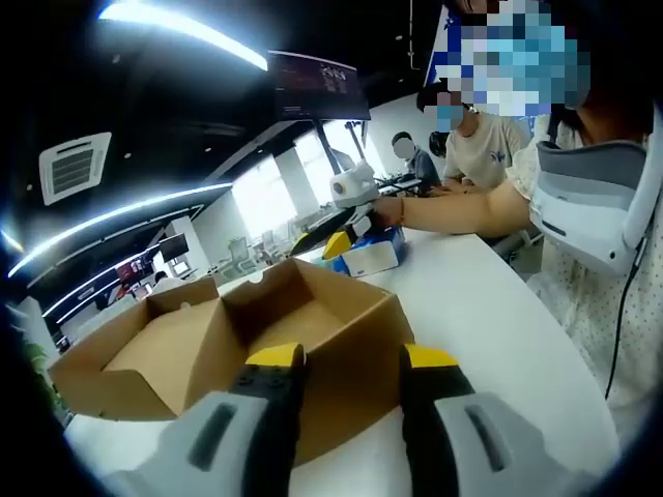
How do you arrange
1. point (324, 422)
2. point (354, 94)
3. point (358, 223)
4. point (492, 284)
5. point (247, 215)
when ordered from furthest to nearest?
1. point (247, 215)
2. point (354, 94)
3. point (358, 223)
4. point (492, 284)
5. point (324, 422)

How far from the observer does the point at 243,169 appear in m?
4.60

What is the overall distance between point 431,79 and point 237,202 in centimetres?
511.2

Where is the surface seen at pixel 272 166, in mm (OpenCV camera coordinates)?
(-1705, -1957, 4531)

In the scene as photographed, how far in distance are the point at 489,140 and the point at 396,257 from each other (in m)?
0.64

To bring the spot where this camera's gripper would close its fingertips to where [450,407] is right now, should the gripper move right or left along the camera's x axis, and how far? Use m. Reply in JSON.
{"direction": "right", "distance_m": 0.036}

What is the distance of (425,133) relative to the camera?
388.4cm

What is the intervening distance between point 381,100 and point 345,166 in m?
4.15

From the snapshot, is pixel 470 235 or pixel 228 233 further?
pixel 228 233

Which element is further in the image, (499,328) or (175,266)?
(175,266)

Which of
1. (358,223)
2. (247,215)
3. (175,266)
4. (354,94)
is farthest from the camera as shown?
(247,215)

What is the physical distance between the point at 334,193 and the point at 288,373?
1.162 feet

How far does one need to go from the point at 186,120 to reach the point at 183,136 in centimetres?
32.7

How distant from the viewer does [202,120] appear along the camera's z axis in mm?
2107

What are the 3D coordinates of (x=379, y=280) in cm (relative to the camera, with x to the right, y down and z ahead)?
(5.8, 5.1, 38.7)

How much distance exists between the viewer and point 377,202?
39.0 cm

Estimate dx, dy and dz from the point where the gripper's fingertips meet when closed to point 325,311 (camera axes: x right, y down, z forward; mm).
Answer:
(-31, 42, 204)

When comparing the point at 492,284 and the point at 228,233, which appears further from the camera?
the point at 228,233

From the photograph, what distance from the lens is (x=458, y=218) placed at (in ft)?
1.26

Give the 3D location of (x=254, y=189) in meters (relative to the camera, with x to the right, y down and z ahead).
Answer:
(-2.219, -1.468, 4.729)

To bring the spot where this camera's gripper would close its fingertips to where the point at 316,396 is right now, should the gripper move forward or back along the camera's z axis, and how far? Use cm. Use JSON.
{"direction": "back", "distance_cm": 2.1}

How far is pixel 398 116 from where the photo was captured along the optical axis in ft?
12.72

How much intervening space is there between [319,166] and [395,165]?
5.206ft

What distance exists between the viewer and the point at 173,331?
0.623 feet

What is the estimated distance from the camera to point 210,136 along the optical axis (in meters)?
2.59

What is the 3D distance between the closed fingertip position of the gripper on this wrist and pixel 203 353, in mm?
128

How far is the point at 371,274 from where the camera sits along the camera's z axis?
423mm
